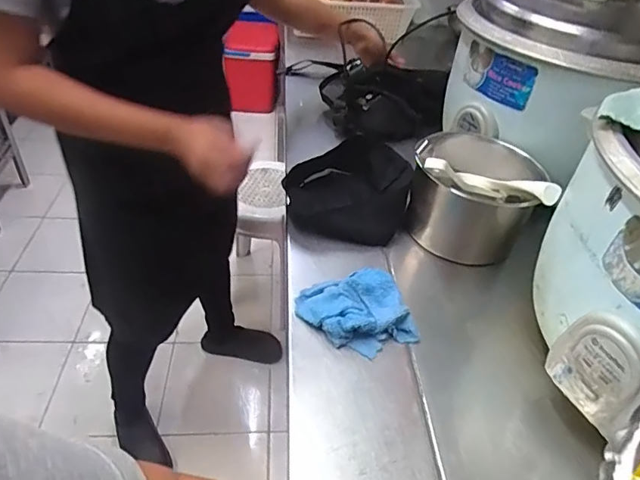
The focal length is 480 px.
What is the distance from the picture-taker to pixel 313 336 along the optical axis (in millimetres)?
578

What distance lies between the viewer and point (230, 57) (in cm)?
259.7

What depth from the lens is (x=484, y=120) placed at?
0.772 m

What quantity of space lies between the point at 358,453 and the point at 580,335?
0.245 meters

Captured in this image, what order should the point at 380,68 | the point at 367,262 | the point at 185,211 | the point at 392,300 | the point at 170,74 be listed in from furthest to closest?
the point at 380,68 > the point at 185,211 > the point at 170,74 > the point at 367,262 > the point at 392,300

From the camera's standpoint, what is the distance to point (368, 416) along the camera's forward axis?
50.5 centimetres

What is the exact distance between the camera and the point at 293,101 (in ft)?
3.843

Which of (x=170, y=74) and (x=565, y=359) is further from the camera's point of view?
(x=170, y=74)

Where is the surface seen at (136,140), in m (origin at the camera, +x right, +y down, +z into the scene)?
(-0.272, -0.148, 0.716)

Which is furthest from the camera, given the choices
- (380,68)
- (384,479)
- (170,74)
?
(380,68)

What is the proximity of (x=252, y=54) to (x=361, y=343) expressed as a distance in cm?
231.2

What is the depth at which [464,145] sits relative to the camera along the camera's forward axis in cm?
73.7

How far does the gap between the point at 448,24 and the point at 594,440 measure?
1410 mm

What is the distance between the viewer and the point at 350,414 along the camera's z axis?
0.504 m

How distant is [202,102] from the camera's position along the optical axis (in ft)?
2.905

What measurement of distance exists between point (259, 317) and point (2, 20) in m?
1.307

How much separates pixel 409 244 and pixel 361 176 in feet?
0.512

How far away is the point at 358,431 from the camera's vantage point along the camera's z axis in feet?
1.605

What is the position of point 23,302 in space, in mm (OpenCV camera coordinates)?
(-1004, 211, 1635)

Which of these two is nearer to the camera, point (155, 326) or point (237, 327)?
point (155, 326)

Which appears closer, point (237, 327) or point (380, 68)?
point (380, 68)

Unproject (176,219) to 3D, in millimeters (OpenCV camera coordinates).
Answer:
(-269, -39, 906)

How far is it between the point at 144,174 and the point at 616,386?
0.684 metres
